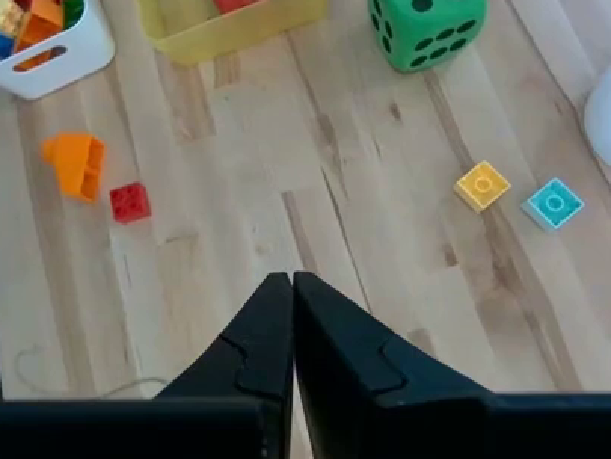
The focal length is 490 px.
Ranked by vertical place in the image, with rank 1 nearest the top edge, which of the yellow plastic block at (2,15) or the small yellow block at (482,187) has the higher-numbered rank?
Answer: the small yellow block
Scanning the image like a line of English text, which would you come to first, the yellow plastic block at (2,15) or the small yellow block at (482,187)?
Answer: the yellow plastic block
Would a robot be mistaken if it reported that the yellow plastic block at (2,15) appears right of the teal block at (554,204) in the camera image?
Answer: yes
